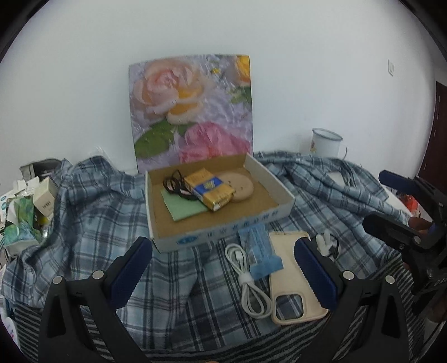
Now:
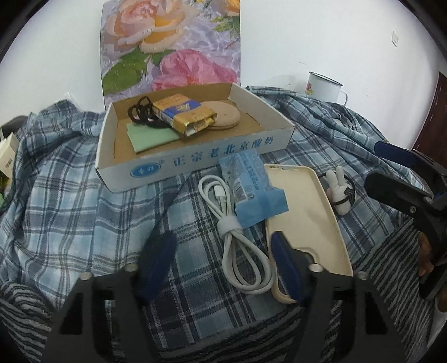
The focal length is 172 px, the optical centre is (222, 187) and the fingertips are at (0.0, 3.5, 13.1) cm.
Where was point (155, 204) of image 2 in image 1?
[195, 264]
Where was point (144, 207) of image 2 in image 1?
[187, 265]
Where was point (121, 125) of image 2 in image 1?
[156, 191]
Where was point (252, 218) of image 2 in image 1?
[260, 274]
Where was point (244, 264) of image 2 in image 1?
[254, 301]
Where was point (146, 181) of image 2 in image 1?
[186, 245]
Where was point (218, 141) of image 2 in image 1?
[238, 220]
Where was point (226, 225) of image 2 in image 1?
[243, 278]
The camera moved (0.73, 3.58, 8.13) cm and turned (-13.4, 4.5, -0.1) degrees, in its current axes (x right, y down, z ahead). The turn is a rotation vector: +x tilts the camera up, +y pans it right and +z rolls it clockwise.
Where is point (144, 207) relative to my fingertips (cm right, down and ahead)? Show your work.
Match in image 1: (187, 265)
Lens distortion: small
Without the rotation = (187, 265) rotated by (13.4, -4.5, 0.1) degrees = (176, 221)
Shift in x = 176 − 144 = 32 px
Pixels from centre = 176 − 222 = -46 px
Depth = (focal length × move right − pixels from centre × move ahead) ÷ shift = (172 × 0.73 − (-46) × 8.13) ÷ 32 = (125.56 − (-373.98)) ÷ 32 = 499.54 ÷ 32 = 15.6 cm
Right of the camera ≈ -7.7 cm
Down from the camera ≈ 1.9 cm
From the fingertips = (right, down, depth) − fingertips = (-7.7, 1.9, 15.6) − (0.0, 3.5, 13.1) = (-7.7, -1.6, 2.5) cm
Between the fingers? no
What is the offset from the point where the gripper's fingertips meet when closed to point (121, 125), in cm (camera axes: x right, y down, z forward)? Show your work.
Match in image 1: (156, 191)
Lens distortion: too large to triangulate
Estimated depth ≈ 24.3 cm
Right of the camera ≈ -17.3 cm
Down from the camera ≈ -10.6 cm
From the fingertips = (right, down, depth) − fingertips = (-17.3, -10.6, 24.3) − (0.0, 3.5, 13.1) = (-17.3, -14.1, 11.2) cm
Between the fingers? no
